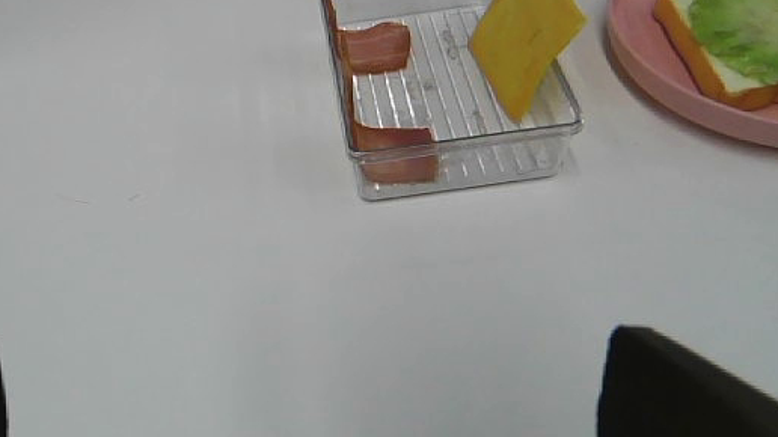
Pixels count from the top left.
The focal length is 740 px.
Please give the horizontal and the vertical move that line up the jaws with the cheese at pixel (534,17). [millimetres] Correction is 150 millimetres to the right and 6 millimetres up.
How far does the camera sit from the cheese at pixel (534,17) (millimetres)? It's roughly 465 millimetres from the lens.
